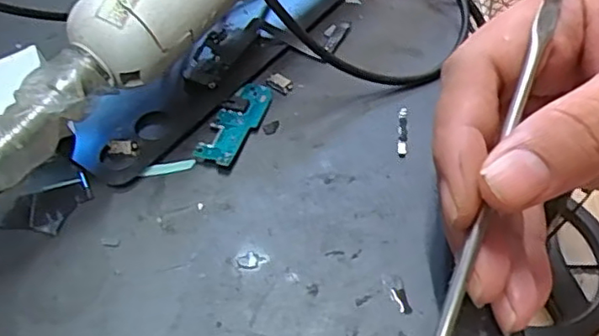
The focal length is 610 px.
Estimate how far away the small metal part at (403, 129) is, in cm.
24.1
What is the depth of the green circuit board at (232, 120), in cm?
24.3
